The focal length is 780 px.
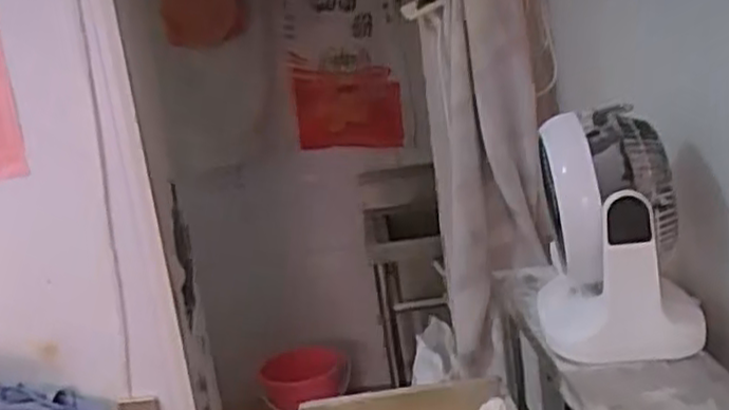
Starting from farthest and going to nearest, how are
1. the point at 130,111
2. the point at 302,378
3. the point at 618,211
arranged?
the point at 302,378 → the point at 130,111 → the point at 618,211

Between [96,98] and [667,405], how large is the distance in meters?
1.13

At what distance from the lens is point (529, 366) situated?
1222mm

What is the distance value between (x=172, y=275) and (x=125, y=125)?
14.18 inches

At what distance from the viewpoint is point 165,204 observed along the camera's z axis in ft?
5.13

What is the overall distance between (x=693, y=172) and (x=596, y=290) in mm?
241

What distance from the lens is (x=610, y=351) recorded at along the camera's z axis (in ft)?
2.97

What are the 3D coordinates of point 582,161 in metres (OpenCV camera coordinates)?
(0.257, -0.052, 0.918)

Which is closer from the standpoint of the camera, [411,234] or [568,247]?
[568,247]

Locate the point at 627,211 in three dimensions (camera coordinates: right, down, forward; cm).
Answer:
(28.5, 0.7, 84.6)

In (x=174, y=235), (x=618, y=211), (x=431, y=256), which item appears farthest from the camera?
(x=431, y=256)

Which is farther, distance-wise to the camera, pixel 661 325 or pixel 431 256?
pixel 431 256

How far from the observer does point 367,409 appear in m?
1.08

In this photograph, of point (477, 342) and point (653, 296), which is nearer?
point (653, 296)

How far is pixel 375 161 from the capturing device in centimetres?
277.9

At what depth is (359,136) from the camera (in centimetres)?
270.0

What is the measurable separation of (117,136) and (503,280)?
2.539 feet

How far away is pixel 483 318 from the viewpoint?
5.338 feet

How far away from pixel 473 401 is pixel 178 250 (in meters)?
0.80

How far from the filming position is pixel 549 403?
1.21 meters

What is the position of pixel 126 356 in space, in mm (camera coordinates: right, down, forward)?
(-519, 330, 1698)

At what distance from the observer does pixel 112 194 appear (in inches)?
61.28

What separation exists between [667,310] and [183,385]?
1.16m
